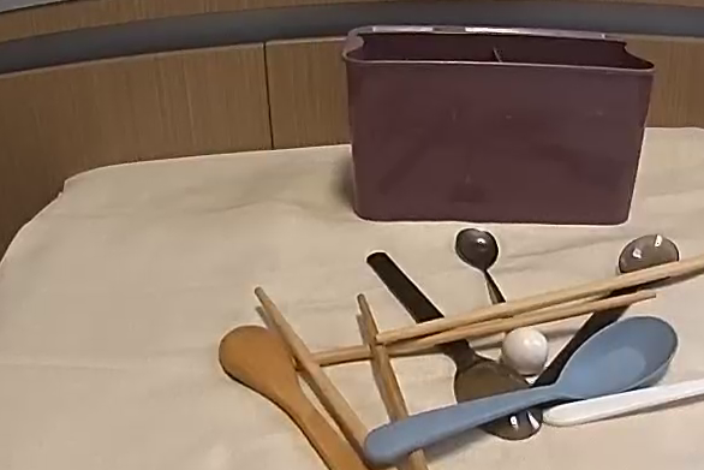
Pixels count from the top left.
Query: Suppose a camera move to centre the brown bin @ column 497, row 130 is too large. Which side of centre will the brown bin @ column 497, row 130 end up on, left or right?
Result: left
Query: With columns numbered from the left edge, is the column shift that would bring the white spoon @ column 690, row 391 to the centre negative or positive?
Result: negative
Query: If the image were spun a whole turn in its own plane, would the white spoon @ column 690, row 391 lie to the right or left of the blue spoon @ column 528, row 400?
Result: right
